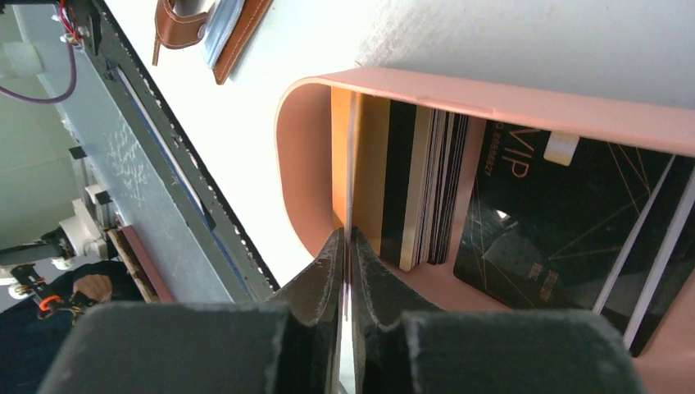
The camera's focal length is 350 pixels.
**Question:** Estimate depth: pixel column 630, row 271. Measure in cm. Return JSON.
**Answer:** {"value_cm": 11.9}

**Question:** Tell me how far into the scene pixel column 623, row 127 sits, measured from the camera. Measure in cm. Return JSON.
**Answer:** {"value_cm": 8.4}

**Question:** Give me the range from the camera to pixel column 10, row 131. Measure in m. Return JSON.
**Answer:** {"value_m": 1.257}

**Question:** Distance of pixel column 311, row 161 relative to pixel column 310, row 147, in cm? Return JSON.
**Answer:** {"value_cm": 0.8}

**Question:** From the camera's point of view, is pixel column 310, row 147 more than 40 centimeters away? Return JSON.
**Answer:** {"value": false}

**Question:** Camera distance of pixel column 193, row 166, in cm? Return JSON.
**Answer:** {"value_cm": 37.8}

